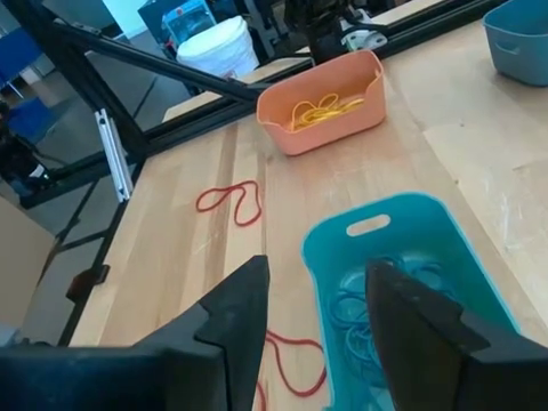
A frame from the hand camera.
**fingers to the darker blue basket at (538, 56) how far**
37.2 cm

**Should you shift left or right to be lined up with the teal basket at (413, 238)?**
right

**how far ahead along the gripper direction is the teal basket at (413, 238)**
15.9 cm

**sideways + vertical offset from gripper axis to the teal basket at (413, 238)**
right by 8.8 cm, down by 6.3 cm

